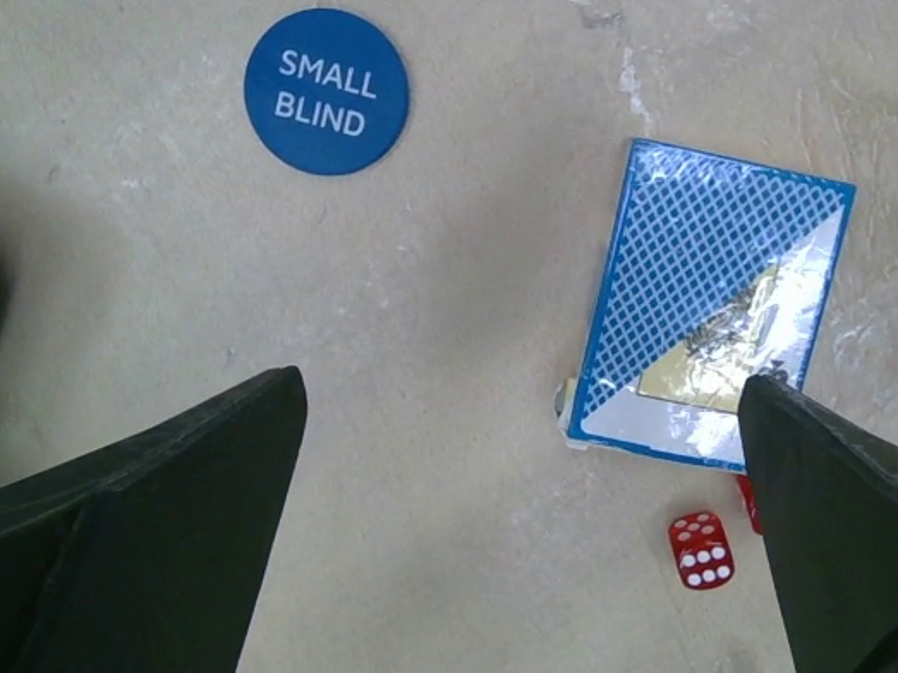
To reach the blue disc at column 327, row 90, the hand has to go left.
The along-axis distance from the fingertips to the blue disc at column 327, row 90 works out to 104 mm.
